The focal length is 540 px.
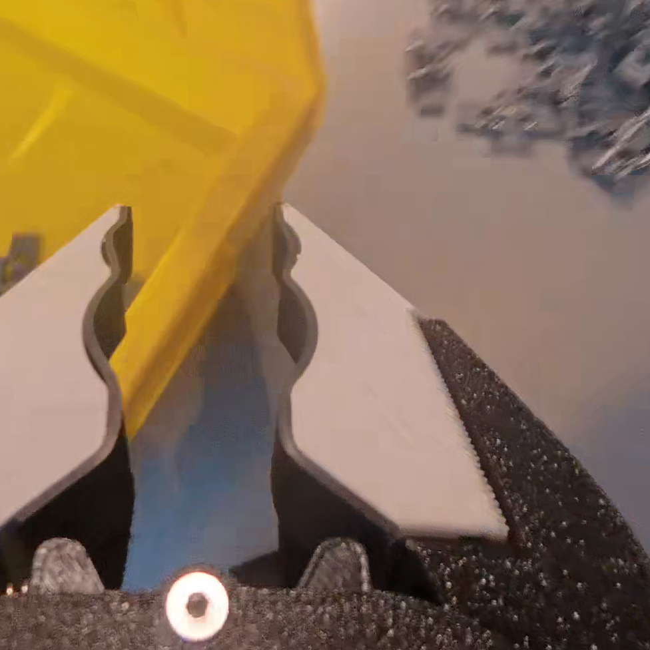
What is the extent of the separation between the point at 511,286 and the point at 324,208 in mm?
75

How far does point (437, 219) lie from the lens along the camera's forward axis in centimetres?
22.1

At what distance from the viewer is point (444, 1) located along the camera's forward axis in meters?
0.234

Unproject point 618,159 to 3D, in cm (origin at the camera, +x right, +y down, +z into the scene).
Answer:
(10.6, -6.5, 22.3)

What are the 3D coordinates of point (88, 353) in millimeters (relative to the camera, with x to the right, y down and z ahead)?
(-38, 4, 82)

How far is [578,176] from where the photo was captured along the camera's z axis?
0.226 metres

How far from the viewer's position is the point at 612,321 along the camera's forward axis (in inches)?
8.62

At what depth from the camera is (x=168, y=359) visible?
168 millimetres

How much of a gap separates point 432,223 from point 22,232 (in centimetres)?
16.9

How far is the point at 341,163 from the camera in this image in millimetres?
222

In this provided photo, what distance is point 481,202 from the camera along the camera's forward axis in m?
0.223

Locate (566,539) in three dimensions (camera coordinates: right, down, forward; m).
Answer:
(0.026, 0.024, 0.072)

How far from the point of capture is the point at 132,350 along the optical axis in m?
0.154

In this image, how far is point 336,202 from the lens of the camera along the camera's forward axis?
0.719ft
